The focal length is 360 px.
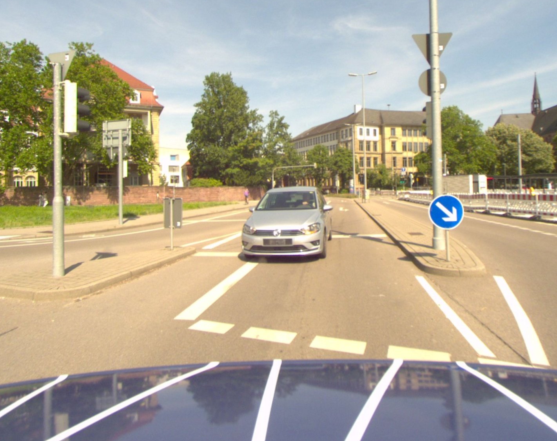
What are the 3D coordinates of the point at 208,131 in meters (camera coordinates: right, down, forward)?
(-12.30, -15.81, 61.92)

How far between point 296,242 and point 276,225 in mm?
695

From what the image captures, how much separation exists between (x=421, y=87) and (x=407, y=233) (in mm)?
4862

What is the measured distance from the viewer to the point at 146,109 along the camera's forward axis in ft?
174

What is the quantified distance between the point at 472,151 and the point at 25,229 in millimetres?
84300

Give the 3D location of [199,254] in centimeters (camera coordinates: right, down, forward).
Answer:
(-204, 84, 946)

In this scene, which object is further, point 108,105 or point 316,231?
point 108,105

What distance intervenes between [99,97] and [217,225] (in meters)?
29.8

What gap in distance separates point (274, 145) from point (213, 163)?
72.5 ft

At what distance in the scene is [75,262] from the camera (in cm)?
891

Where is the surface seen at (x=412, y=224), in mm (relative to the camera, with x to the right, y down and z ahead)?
(4864, 98, 13059)

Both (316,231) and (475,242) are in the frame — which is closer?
(316,231)

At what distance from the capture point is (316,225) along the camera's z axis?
25.6ft

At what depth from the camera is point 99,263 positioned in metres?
8.64

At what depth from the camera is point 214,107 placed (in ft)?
191

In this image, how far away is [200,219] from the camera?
2284 cm

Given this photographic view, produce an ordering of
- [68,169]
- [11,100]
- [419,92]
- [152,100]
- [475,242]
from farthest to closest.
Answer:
[152,100], [68,169], [11,100], [475,242], [419,92]

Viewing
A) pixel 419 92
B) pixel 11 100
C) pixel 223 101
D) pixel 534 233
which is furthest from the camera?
pixel 223 101

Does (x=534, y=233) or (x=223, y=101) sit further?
(x=223, y=101)

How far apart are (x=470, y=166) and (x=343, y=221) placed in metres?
73.9

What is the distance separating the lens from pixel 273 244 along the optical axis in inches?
280

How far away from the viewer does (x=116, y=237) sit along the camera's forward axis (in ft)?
46.5

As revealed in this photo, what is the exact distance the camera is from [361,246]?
9.44 m
